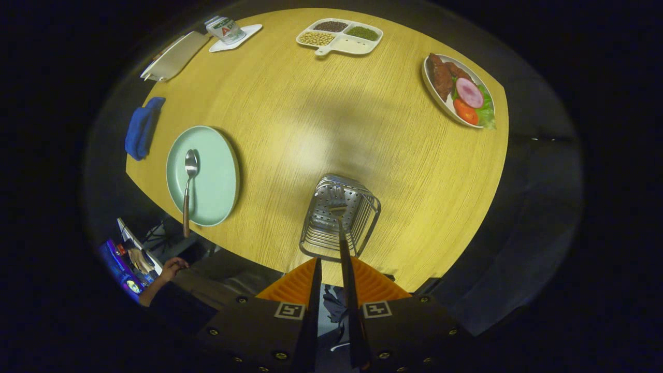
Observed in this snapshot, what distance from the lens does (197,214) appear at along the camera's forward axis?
270 mm

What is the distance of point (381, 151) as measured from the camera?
0.852ft

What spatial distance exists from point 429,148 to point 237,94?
1.235ft

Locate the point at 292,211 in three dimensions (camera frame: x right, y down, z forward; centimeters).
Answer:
(-7.5, 3.7, 28.8)

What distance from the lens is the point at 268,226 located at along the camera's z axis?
293mm

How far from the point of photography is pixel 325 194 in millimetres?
264

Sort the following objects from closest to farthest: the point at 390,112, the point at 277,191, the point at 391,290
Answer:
the point at 391,290 < the point at 390,112 < the point at 277,191

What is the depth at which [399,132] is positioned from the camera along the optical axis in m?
0.25

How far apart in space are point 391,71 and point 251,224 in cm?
41.7

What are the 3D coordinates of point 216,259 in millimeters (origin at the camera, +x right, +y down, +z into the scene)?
(-392, 248, 415)

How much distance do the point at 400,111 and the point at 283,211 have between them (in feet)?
0.92

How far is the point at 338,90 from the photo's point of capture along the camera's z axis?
0.761ft

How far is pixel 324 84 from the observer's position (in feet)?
0.75

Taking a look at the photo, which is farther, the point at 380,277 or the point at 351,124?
the point at 351,124

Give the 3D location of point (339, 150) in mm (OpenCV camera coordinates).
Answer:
(5, -78, 263)

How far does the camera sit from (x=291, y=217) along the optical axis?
0.29 metres

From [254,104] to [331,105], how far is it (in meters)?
0.14

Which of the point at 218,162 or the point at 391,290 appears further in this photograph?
the point at 218,162

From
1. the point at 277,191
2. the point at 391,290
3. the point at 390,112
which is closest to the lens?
the point at 391,290

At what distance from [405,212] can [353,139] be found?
0.17 m

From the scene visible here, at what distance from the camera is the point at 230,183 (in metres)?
0.27

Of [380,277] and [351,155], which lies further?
[351,155]

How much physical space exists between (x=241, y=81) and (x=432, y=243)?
21.74 inches
